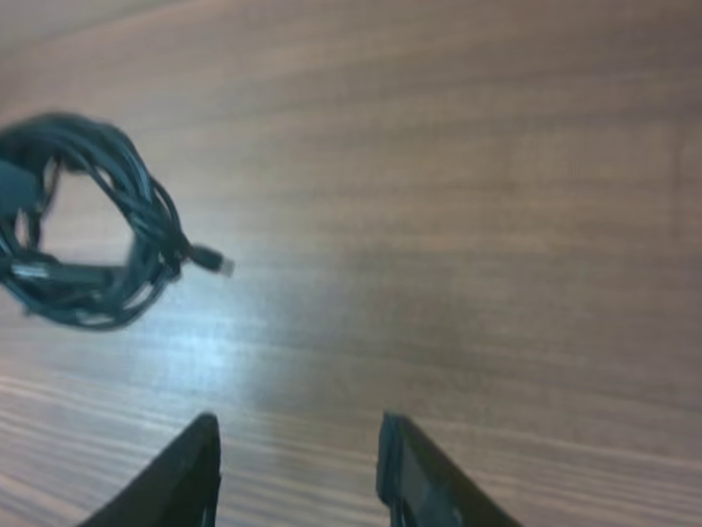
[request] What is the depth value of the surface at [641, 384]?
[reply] 27.9 cm
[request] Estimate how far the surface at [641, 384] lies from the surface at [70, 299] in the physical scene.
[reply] 30.2 cm
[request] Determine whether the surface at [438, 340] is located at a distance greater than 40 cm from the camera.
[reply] no
